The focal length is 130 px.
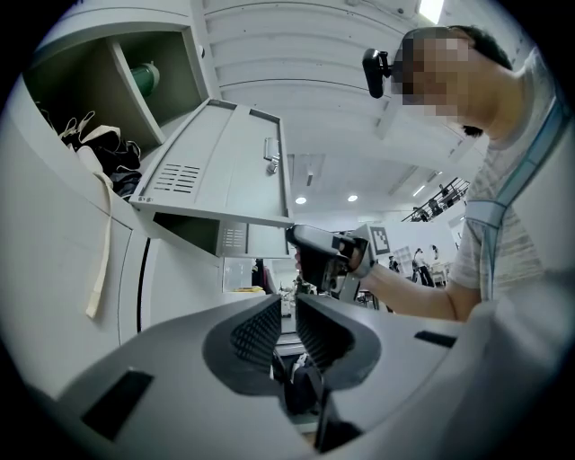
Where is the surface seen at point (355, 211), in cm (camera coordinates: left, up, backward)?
(-344.1, 97.2, -657.2)

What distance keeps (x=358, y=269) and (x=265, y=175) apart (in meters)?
0.249

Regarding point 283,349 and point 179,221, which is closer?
point 179,221

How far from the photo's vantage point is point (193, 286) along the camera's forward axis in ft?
0.855

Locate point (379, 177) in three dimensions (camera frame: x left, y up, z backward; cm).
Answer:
(-366.4, 213.8, -468.4)

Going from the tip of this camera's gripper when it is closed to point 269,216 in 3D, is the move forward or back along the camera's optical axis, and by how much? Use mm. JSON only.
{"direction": "forward", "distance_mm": 104}

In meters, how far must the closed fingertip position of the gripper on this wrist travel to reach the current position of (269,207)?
0.166

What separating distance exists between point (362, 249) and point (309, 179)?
4.894 m

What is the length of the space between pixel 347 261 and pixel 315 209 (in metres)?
6.518

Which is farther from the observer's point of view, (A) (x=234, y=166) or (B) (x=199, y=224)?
(B) (x=199, y=224)

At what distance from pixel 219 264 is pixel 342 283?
0.369 metres

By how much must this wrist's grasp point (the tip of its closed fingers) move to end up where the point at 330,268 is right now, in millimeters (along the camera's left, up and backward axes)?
(-72, -20, -142)

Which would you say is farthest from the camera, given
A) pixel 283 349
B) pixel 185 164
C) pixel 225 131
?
pixel 283 349

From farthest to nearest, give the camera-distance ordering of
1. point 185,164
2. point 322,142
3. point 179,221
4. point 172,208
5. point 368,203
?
point 368,203 > point 322,142 > point 179,221 > point 185,164 > point 172,208

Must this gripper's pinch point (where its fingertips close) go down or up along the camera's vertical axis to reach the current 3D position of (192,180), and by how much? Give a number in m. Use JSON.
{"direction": "up", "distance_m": 0.139}

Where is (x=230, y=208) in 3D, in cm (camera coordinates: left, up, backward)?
(8.5, 3.2, -19.0)

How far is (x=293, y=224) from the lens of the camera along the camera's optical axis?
0.230 meters

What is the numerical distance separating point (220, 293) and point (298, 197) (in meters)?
5.647

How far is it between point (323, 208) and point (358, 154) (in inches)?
202.96

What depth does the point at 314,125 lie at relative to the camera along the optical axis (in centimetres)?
129.0

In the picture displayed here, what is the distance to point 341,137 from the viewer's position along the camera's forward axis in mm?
1319

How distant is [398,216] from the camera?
590.3 centimetres

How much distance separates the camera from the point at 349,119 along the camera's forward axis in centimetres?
122.4

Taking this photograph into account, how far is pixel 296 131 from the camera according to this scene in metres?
1.290

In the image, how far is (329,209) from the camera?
6.554m

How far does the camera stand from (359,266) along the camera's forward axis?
0.649ft

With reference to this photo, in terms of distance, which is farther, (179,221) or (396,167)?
(396,167)
